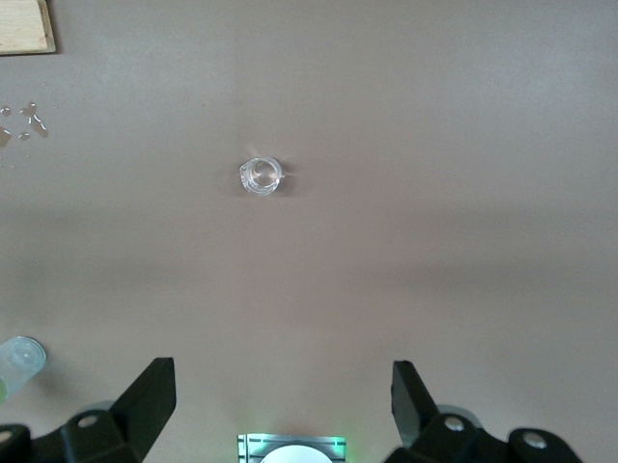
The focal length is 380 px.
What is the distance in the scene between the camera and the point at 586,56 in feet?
1.600

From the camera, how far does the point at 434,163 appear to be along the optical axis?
0.532 m

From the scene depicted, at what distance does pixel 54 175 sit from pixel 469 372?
2.396 ft

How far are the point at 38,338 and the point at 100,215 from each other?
25.9 cm

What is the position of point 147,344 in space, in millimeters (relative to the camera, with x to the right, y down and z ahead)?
(-278, 189, 628)

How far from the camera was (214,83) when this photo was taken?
0.507 metres

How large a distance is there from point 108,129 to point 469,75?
50.6cm

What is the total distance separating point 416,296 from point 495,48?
0.367 meters

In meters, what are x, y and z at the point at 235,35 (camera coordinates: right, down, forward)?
(-0.101, -0.261, 0.489)

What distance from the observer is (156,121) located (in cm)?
52.3

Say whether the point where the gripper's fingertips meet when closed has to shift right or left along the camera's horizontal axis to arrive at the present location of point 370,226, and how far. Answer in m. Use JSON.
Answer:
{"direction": "right", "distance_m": 0.098}

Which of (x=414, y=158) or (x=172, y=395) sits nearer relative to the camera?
(x=172, y=395)

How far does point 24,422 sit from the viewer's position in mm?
679

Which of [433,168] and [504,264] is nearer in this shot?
[433,168]

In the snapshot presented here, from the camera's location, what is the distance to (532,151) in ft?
1.719

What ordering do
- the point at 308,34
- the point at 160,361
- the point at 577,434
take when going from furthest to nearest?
the point at 577,434 → the point at 308,34 → the point at 160,361

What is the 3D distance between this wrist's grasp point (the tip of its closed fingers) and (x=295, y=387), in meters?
0.525

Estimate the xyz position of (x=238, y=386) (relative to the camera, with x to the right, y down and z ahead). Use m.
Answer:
(-0.128, 0.267, 0.649)

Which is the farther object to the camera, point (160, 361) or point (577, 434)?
point (577, 434)

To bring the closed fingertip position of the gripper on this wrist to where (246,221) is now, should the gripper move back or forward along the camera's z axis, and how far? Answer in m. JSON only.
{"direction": "forward", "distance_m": 0.399}

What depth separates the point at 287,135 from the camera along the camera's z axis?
52.5 cm

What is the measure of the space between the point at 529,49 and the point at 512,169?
0.157 metres

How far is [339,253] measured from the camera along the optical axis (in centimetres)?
57.4

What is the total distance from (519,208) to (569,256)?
115 mm

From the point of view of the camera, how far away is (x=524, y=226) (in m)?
0.555

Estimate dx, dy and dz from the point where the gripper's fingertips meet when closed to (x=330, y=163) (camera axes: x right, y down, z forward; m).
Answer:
(0.038, -0.160, 0.371)

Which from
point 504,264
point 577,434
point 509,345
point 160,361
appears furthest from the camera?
point 577,434
